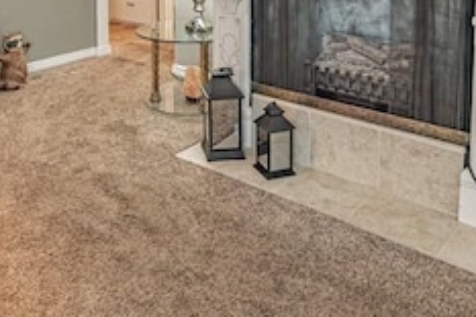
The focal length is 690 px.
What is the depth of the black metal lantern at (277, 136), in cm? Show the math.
Edge pixels: (274, 101), (275, 178)
True size ≈ 35.3 cm
Apparent size = sqrt((275 - 274)^2 + (178 - 101)^2) = 77 px
Depth = focal length * true size / apparent size = 690 * 35.3 / 77 = 316.3 cm
